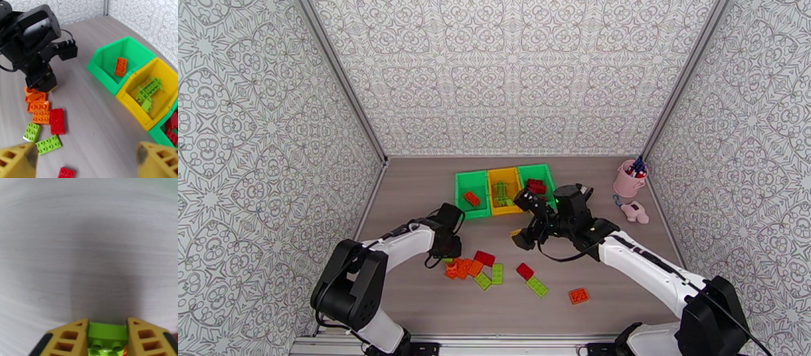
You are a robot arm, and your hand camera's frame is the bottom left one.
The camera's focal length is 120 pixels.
the lime green brick @ 107,333 depth (from camera) = 7.6 cm
the spot at pixel 12,293 z-depth = 10.8 cm
closest to lens, the spot at pixel 108,257 or the spot at pixel 38,330 = the spot at pixel 108,257
depth reading for the spot at pixel 134,312 = 9.2 cm
the spot at pixel 15,201 camera distance = 8.6 cm
the spot at pixel 89,247 range from camera = 8.5 cm
distance camera to the spot at pixel 113,216 = 7.8 cm
